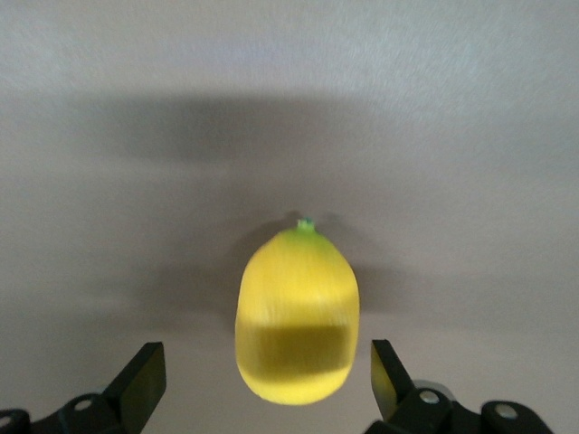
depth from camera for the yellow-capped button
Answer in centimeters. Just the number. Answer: no yellow-capped button in view
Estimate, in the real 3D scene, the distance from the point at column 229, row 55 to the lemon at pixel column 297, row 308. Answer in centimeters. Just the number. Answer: 11.8
